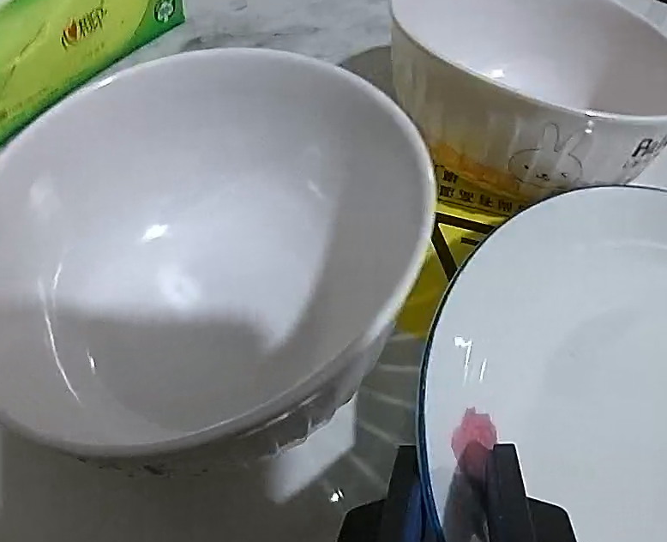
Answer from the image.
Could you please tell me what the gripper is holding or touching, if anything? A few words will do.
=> The rim of a white plate
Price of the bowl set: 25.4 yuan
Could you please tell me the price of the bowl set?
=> 25.4 yuan
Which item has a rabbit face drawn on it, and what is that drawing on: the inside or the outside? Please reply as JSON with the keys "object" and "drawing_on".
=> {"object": "white bowl at the upper right", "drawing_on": "outside"}
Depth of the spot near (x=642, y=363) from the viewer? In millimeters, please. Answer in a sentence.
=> From the lens, the spot near (x=642, y=363) is about 142 mm away.
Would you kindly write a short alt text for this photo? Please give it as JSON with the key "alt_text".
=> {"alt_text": "Two white bowls and a dark-rimmed white dish, with black gripper jaws at the dish's edge and a green package in the corner."}
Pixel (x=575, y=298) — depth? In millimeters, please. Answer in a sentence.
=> The distance from the camera to pixel (x=575, y=298) is 149 mm.
